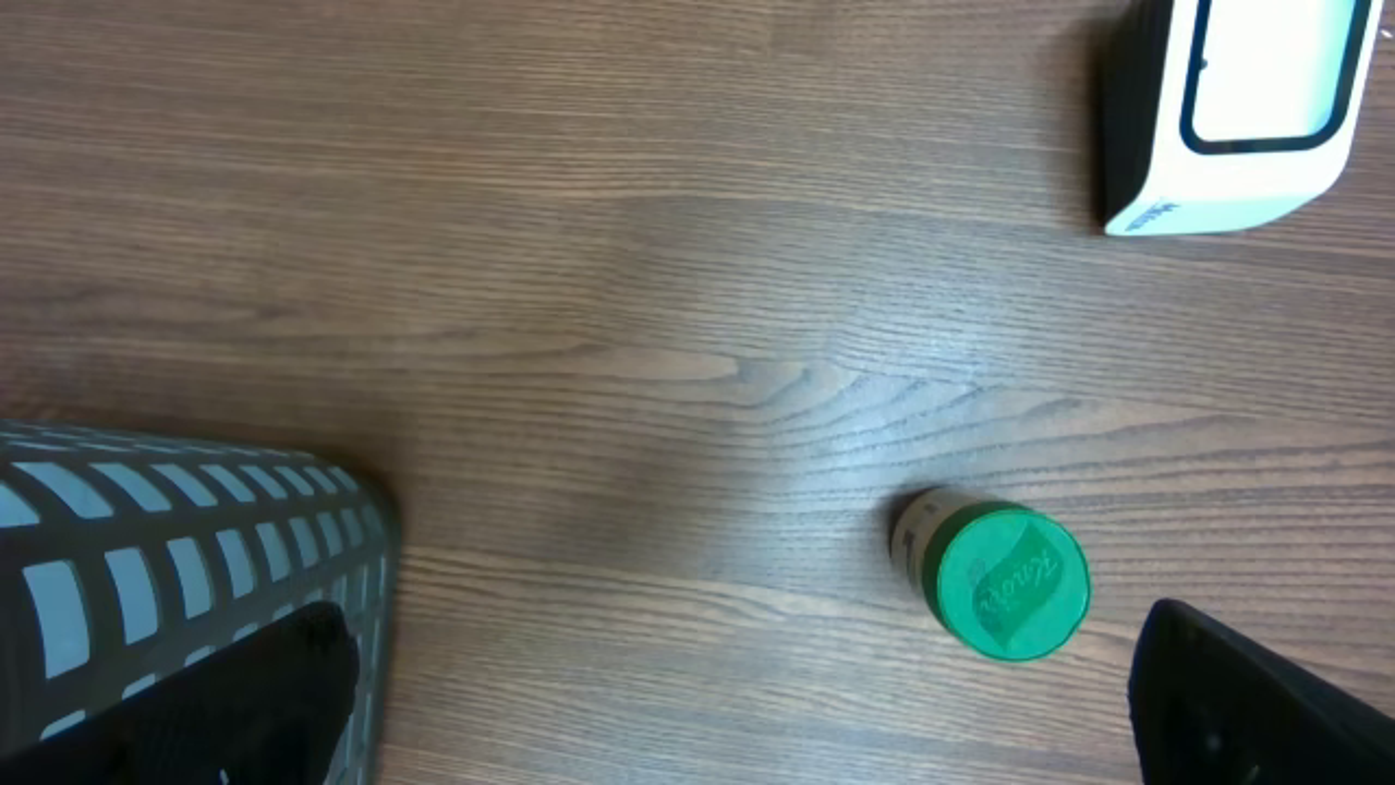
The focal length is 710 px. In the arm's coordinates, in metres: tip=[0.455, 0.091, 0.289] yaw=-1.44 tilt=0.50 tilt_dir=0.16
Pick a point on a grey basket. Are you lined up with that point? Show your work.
Grey basket: pixel (177, 537)
Where the gripper would land: (705, 479)
Offset right in the image ≈ -0.150 m
Offset up in the image ≈ -0.004 m
Image right, in the arm's axes = (cos(yaw), sin(yaw)) = (cos(-1.44), sin(-1.44)) = (0.130, -0.991)
Image up, in the arm's axes = (-sin(yaw), cos(yaw)) = (0.991, 0.130)
Move = offset right × image right + offset up × image up = -0.150 × (0.130, -0.991) + (-0.004) × (0.991, 0.130) = (-0.023, 0.148) m
Goal = tip + move = (0.455, 0.091) + (-0.023, 0.148) = (0.432, 0.239) m
Length of the move = √((-0.023)² + 0.148²) = 0.150 m
Lined up (within 0.02 m)? 0.150 ≥ 0.02, so no
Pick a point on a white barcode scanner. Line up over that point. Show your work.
White barcode scanner: pixel (1232, 75)
Where the gripper would land: (705, 479)
Offset right in the image ≈ 0.232 m
Offset up in the image ≈ 0.185 m
Image right, in the arm's axes = (cos(yaw), sin(yaw)) = (cos(-1.44), sin(-1.44)) = (0.130, -0.991)
Image up, in the arm's axes = (-sin(yaw), cos(yaw)) = (0.991, 0.130)
Move = offset right × image right + offset up × image up = 0.232 × (0.130, -0.991) + 0.185 × (0.991, 0.130) = (0.213, -0.206) m
Goal = tip + move = (0.455, 0.091) + (0.213, -0.206) = (0.668, -0.115) m
Length of the move = √(0.213² + (-0.206)²) = 0.296 m
Lined up before moving (within 0.02 m)? 0.296 ≥ 0.02, so no
